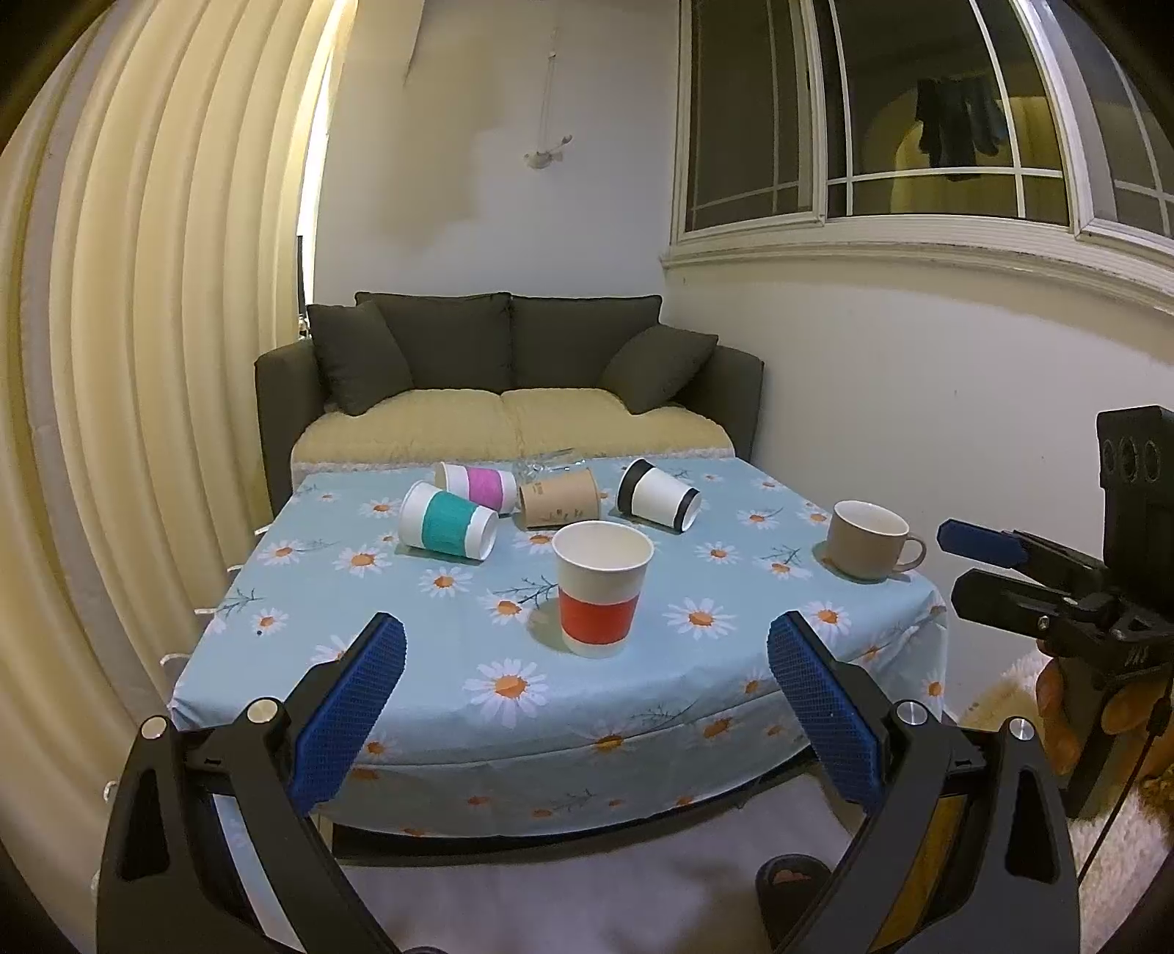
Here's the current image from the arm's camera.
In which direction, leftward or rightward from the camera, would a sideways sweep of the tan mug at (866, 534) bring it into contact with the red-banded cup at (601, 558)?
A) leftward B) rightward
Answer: A
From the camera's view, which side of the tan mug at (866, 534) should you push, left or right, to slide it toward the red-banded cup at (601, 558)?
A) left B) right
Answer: B
